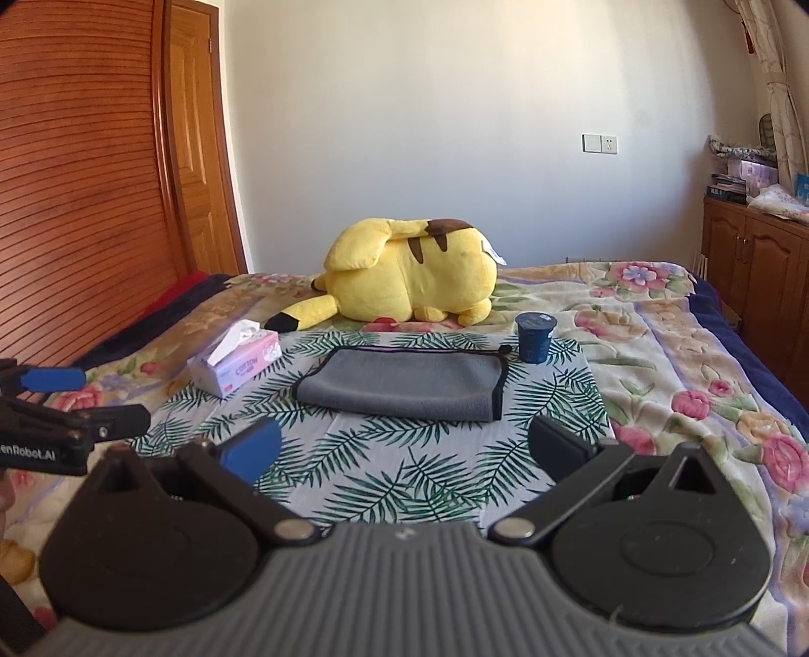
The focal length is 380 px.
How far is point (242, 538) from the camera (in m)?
0.051
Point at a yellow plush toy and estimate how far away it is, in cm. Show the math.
Location: (425, 270)
Opposite edges: (382, 219), (385, 317)
Apparent size = sqrt((385 - 382)^2 + (317 - 219)^2) = 98 px
Physical size: about 21.2 cm
Depth = focal length * physical size / apparent size = 380 * 21.2 / 98 = 82.2 cm
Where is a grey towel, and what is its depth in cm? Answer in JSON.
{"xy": [425, 384], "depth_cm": 52.4}
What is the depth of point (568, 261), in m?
1.623
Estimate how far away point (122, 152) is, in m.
0.686
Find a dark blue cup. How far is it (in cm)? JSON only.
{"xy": [535, 327], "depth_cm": 54.4}
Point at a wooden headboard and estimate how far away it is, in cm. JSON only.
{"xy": [94, 242], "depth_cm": 65.0}
